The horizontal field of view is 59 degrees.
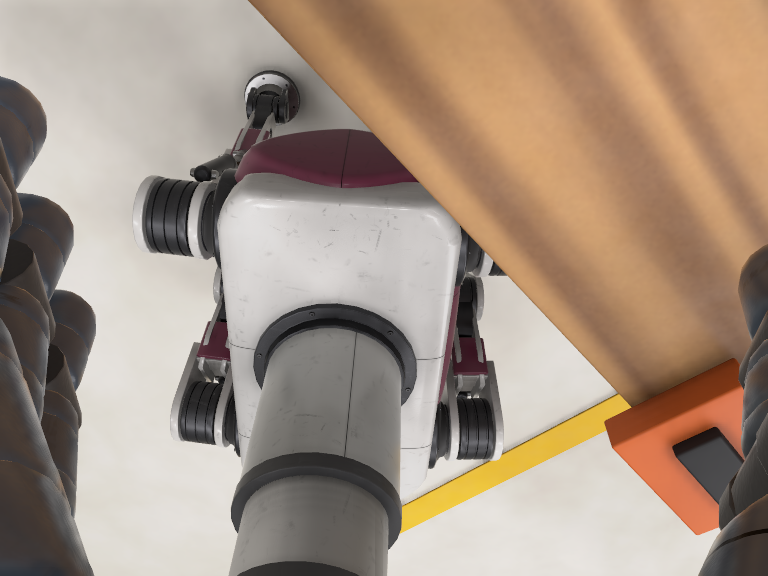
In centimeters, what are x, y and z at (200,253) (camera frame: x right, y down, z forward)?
(-21.5, -4.0, 79.2)

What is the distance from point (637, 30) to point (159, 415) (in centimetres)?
160.1

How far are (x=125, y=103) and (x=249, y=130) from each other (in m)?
0.290

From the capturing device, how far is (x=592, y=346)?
1.345 feet

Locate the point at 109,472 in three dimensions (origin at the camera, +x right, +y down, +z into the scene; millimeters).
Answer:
(-740, 498, 1824)

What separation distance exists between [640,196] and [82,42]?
3.595 ft

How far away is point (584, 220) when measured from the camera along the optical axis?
359 millimetres

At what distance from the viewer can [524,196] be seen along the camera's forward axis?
1.154 feet

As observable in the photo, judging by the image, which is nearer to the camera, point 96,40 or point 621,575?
point 96,40

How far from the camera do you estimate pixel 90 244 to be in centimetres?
139.4

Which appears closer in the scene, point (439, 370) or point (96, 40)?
point (439, 370)

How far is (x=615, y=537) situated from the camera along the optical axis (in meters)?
1.932

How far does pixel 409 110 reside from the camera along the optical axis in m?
0.326

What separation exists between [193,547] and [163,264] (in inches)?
40.34

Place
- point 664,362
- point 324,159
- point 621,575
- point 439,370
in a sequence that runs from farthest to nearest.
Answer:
1. point 621,575
2. point 439,370
3. point 324,159
4. point 664,362

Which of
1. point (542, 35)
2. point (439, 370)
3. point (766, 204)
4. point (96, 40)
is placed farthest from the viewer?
point (96, 40)

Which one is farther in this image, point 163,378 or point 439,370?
point 163,378

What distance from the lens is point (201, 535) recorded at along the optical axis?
198.2cm

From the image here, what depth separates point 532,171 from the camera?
1.126ft

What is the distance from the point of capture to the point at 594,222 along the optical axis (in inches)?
14.15

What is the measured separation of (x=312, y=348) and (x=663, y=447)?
15.70 inches

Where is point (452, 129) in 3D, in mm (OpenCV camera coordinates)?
(34, -78, 331)

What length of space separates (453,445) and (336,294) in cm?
34.3
